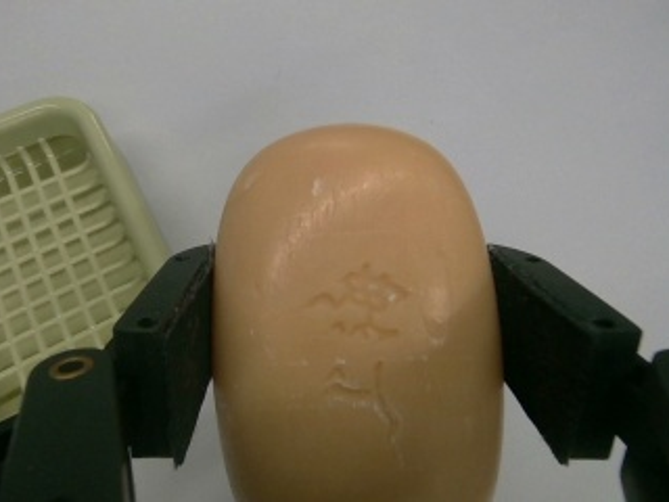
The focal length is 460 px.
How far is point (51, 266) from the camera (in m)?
0.166
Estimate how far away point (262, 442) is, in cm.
7.6
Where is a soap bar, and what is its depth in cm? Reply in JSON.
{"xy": [360, 369], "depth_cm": 7.3}
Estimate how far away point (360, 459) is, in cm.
7.2
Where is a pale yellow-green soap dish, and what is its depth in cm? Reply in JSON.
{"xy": [21, 252], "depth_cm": 16.8}
